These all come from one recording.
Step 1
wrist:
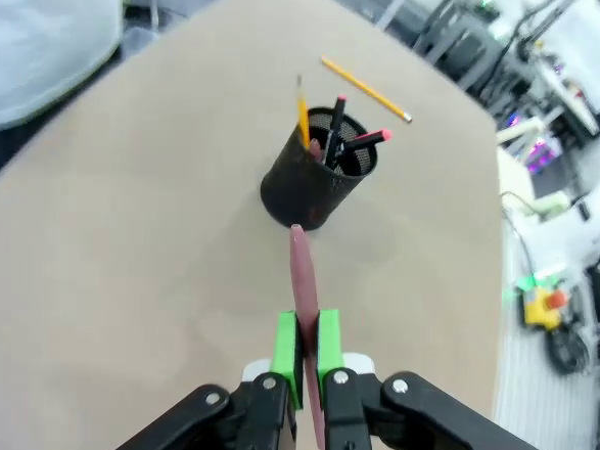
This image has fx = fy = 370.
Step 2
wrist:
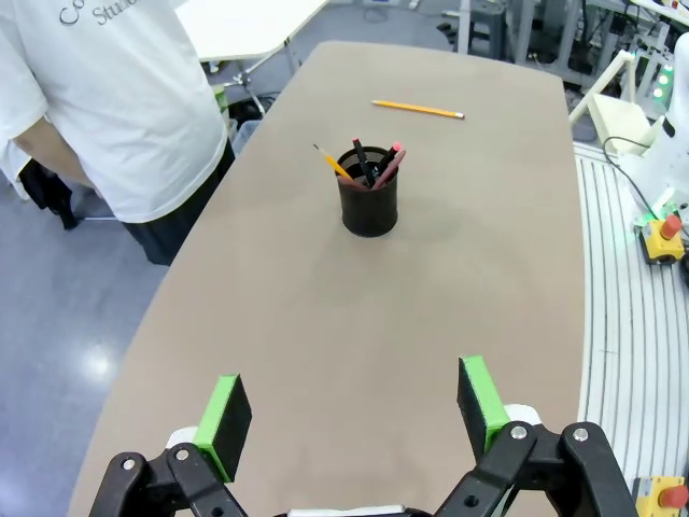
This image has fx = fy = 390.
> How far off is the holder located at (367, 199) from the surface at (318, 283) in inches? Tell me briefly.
Somewhere around 5.2 in.
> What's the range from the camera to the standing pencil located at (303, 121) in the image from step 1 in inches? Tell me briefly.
Looks like 12.1 in.
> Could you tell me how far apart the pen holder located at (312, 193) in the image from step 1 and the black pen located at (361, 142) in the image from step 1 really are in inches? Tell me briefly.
Best guess: 2.6 in.
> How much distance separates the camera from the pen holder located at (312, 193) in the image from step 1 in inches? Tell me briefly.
I'd say 13.3 in.
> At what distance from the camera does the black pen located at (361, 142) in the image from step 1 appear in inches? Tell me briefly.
Roughly 13.2 in from the viewpoint.
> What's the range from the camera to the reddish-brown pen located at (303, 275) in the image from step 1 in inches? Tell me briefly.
I'd say 5.5 in.
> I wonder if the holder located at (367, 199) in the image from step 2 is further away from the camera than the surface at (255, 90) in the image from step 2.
no
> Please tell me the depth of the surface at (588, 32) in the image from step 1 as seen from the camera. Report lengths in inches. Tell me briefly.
Depth: 61.9 in.
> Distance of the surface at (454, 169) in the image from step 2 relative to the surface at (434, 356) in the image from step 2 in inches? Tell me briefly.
Around 12.5 in, point to point.
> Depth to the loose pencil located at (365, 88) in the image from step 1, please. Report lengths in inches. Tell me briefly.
It's 22.3 in away.
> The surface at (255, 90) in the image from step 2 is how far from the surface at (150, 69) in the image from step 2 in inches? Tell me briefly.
Best guess: 81.9 in.
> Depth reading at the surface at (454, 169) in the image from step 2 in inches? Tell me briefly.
I'd estimate 24.2 in.
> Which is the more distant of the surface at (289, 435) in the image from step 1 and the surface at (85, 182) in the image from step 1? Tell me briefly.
The surface at (85, 182) in the image from step 1 is the more distant one.
